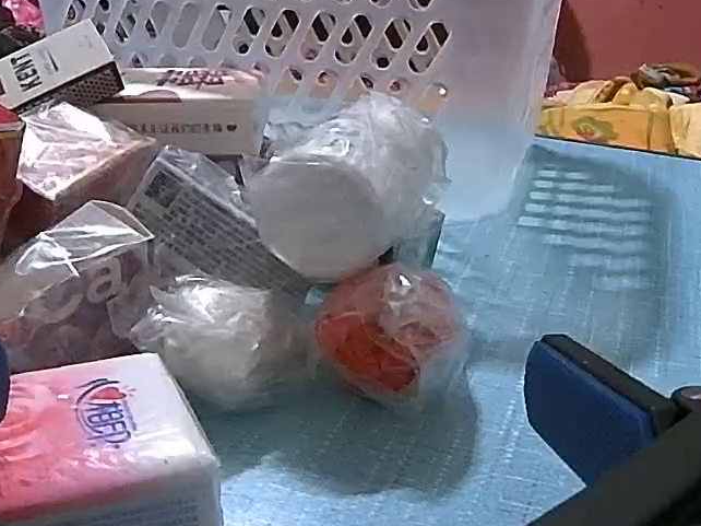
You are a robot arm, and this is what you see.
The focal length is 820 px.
Which would be the incorrect pick if the instruction was 'take the one on the left in this view', the pink tissue pack or the red wrapped ball?
[1] the pink tissue pack
[2] the red wrapped ball
Answer: 2
In the camera image, which one lacks the other on its right side: the pink tissue pack or the red wrapped ball?
[1] the pink tissue pack
[2] the red wrapped ball
Answer: 2
